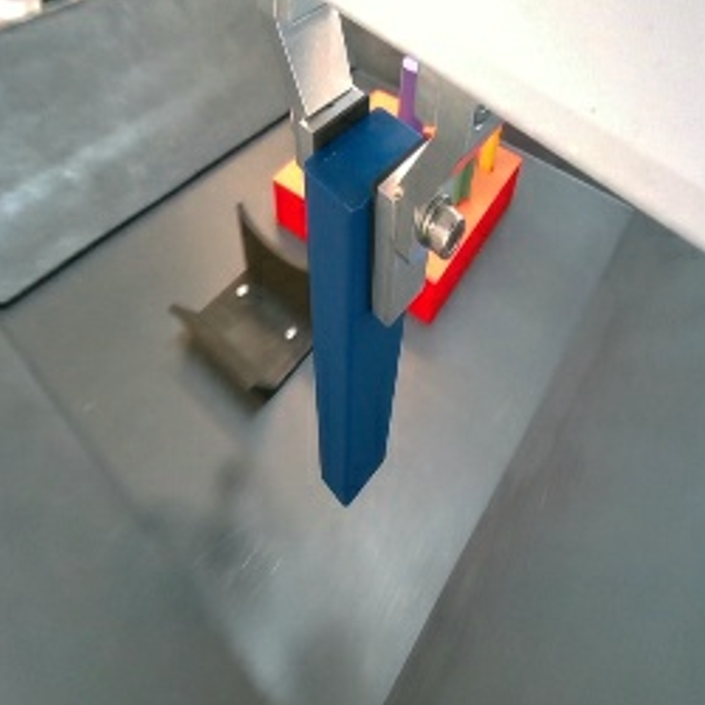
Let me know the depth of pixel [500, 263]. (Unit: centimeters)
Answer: 54.2 cm
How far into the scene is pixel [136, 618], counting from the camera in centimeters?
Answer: 29.1 cm
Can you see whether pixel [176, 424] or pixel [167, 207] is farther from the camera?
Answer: Pixel [167, 207]
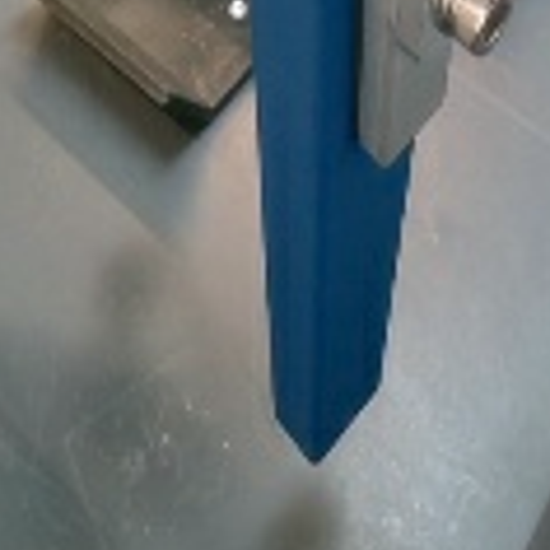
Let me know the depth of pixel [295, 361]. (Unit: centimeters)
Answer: 20.7 cm
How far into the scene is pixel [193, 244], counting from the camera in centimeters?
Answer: 34.0 cm
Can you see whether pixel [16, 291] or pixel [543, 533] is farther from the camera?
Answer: Pixel [16, 291]
